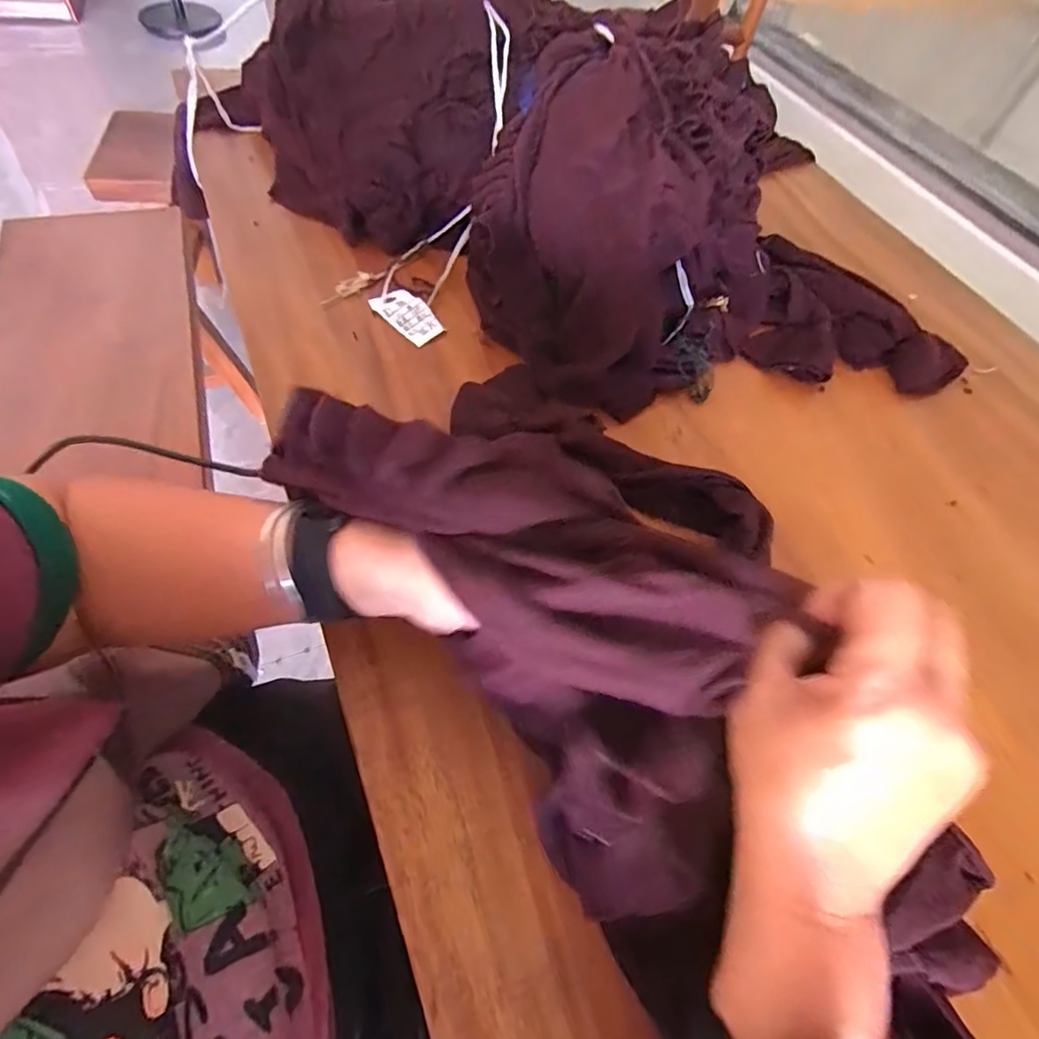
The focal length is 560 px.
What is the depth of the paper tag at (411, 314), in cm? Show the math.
Edge pixels: (384, 293), (436, 338)
True size ≈ 6.4 cm
Apparent size = √((436 − 384)² + (338 − 293)²) = 69 px
Depth = focal length × true size / apparent size = 560 × 6.4 / 69 = 51.9 cm
